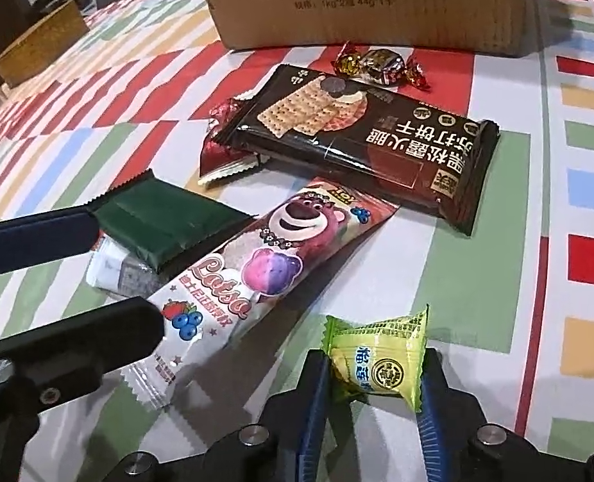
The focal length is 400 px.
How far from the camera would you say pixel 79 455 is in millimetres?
139

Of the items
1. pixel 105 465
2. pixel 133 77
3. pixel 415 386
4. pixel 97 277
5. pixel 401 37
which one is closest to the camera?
pixel 415 386

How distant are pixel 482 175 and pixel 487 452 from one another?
12.2 cm

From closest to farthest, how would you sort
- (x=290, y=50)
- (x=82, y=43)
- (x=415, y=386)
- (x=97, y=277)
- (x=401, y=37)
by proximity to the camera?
(x=415, y=386)
(x=97, y=277)
(x=401, y=37)
(x=290, y=50)
(x=82, y=43)

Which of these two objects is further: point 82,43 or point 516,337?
point 82,43

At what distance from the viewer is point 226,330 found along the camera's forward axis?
0.411ft

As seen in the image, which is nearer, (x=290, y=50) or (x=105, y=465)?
(x=105, y=465)

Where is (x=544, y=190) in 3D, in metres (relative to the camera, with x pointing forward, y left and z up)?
(0.144, -0.104, 0.023)

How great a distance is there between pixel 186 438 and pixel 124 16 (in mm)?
768

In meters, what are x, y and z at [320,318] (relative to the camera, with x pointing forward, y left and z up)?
(0.144, -0.008, -0.029)

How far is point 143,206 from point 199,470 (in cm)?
14.5

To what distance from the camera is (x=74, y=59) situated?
0.571 m

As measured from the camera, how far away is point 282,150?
17.1 cm

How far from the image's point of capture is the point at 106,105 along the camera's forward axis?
13.57 inches

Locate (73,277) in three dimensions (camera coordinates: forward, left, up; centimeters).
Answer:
(20.9, 13.5, -2.0)

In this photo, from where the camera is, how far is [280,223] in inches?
6.02

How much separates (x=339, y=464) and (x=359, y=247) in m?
0.083

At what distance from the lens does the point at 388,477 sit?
0.103 meters

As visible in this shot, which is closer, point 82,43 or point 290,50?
point 290,50

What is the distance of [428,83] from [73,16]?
33.31 inches

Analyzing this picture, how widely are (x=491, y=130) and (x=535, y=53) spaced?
0.102 meters

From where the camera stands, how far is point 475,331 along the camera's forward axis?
0.400 feet

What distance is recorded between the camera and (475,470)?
64 mm
